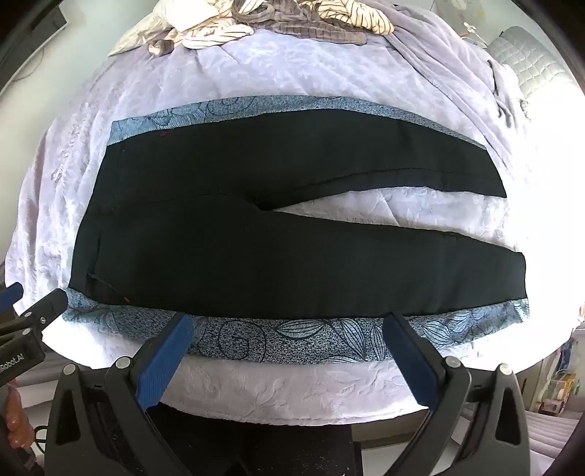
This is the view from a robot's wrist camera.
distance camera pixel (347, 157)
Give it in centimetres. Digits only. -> 26.1
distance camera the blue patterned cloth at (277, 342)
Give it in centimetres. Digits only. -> 20.4
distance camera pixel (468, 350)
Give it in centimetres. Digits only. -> 21.0
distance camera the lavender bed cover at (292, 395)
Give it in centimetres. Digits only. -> 20.5
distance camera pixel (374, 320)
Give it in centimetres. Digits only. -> 21.9
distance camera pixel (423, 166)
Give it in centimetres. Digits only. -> 27.3
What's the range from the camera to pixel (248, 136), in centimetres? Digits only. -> 25.9
